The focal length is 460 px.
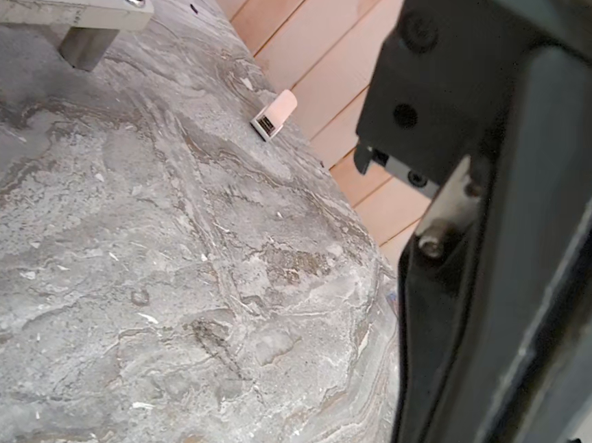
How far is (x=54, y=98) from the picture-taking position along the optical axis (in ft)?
1.093

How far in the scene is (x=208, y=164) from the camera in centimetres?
43.0

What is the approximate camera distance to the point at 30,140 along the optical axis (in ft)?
0.979

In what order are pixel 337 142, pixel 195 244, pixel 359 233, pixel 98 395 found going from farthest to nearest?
1. pixel 337 142
2. pixel 359 233
3. pixel 195 244
4. pixel 98 395

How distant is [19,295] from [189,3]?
0.439m

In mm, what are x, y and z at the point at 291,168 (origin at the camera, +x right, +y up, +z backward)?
(-3, 53, -559)

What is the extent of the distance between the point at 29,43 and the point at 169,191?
0.122 meters

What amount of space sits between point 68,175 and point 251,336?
154mm

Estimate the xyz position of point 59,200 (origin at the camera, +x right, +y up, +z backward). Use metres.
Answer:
(-0.138, 0.009, -0.289)

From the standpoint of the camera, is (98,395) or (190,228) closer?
(98,395)

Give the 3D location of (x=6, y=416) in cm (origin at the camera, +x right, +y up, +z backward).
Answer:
(-12.5, -8.0, -19.9)

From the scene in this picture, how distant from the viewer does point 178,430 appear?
9.94 inches

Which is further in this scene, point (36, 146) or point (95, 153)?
point (95, 153)

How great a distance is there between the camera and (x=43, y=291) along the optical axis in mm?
247

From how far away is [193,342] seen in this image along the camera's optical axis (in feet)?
0.981

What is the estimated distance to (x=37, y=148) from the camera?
29.9 cm

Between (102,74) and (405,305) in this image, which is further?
(102,74)

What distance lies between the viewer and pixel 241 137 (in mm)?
502

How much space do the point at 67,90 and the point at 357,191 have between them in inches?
16.01

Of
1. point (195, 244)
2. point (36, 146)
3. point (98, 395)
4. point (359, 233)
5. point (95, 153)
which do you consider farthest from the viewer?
point (359, 233)

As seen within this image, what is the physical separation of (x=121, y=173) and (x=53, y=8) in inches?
3.82

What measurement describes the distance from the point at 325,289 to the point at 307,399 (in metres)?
0.135

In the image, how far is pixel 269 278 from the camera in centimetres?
40.0
